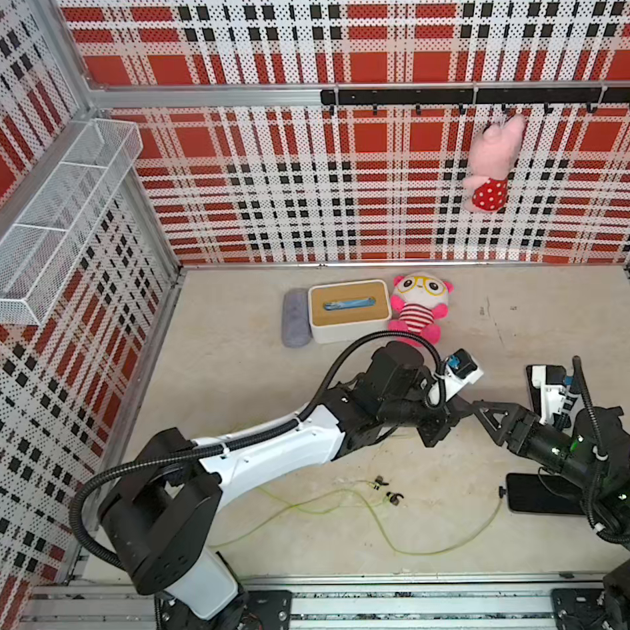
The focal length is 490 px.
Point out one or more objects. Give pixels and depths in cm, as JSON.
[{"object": "grey oval pad", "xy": [297, 332], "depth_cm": 107.3}, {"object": "white wire mesh basket", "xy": [18, 283], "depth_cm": 69.6}, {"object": "black hook rail", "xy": [506, 97], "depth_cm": 89.0}, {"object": "pink pig plush hanging", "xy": [487, 189], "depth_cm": 99.4}]
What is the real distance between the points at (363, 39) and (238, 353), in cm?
67.3
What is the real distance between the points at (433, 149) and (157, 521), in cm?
85.7
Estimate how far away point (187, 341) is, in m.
1.102
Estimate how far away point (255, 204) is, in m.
1.141
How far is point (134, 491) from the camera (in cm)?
45.9
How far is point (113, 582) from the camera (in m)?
0.796
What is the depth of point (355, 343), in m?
0.701
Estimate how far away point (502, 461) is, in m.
0.908
